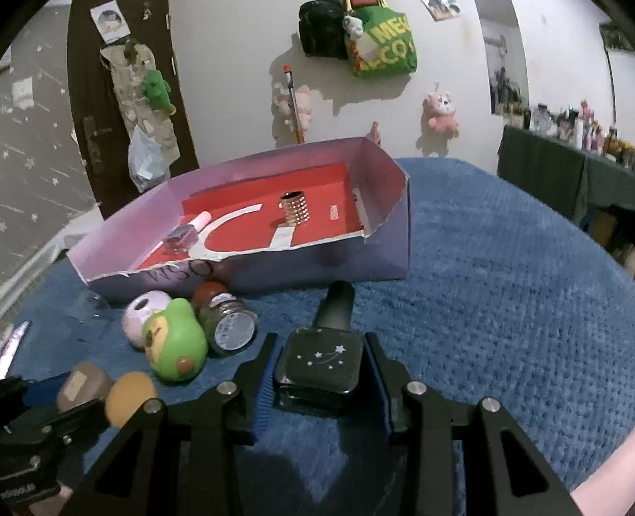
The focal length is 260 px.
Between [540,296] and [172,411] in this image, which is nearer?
[172,411]

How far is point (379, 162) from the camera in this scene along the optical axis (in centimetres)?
22.8

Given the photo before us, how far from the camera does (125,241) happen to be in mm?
263

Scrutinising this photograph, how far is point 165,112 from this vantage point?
0.997 metres

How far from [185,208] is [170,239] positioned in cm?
12.6

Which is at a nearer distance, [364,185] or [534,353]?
[534,353]

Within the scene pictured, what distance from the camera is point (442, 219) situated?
23.0 centimetres

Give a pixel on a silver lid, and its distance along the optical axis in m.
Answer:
(231, 327), 0.131 m

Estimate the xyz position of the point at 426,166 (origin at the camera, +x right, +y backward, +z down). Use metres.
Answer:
(0.191, -0.405, -0.165)

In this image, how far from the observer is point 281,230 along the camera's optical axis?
26.1 centimetres

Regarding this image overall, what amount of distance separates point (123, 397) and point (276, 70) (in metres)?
1.465

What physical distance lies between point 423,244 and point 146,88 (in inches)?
53.58

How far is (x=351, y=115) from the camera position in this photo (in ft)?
3.922

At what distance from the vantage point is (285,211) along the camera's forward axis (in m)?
0.258

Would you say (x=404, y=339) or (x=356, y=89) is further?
(x=356, y=89)

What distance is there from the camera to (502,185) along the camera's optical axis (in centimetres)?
30.3

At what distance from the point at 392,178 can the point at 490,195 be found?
197 mm

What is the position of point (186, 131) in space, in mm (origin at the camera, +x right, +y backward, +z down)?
(-780, -1261, -770)
